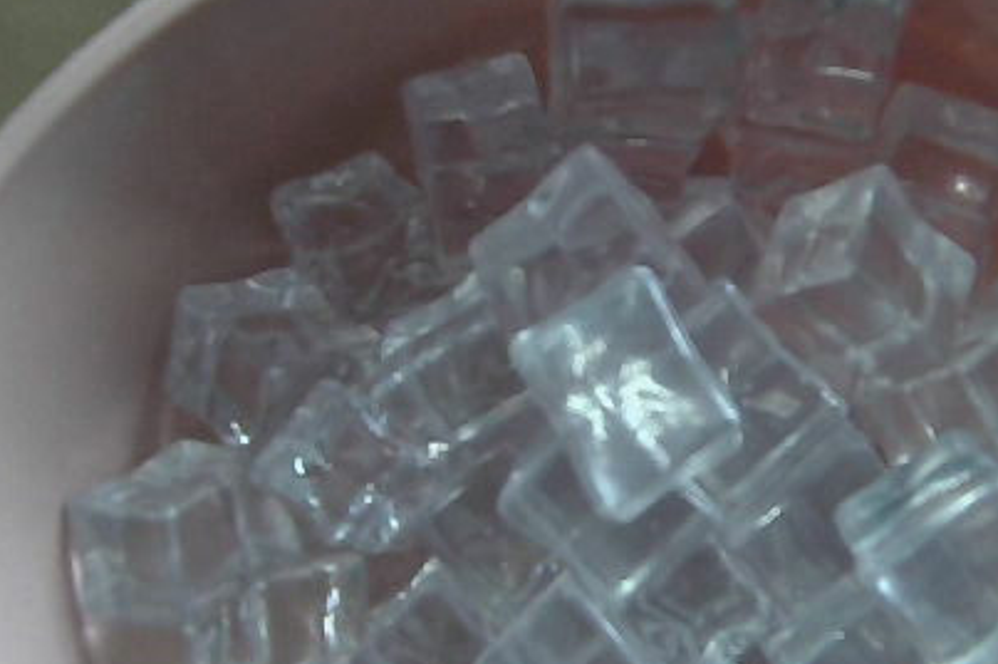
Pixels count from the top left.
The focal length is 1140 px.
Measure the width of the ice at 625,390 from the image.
2.3 cm

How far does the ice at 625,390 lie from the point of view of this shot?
Approximately 15.7 cm.

